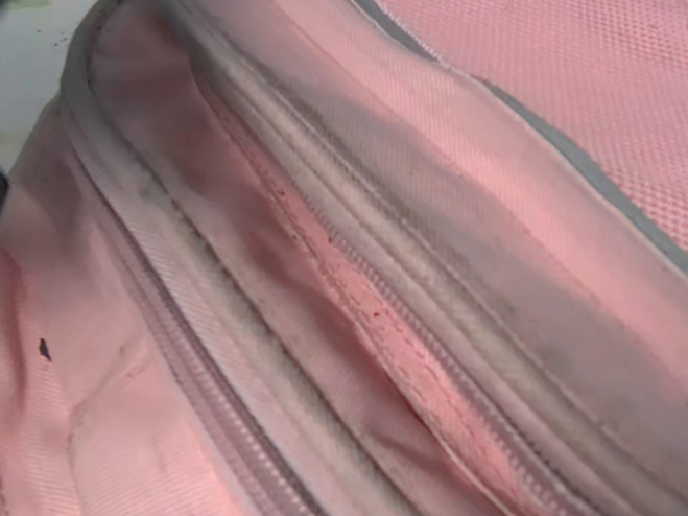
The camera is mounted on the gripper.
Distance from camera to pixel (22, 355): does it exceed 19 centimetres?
no
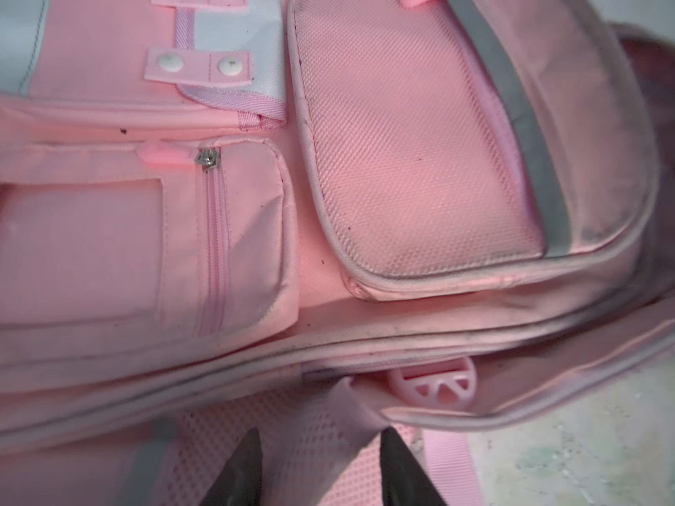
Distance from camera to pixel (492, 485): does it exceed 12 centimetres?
yes
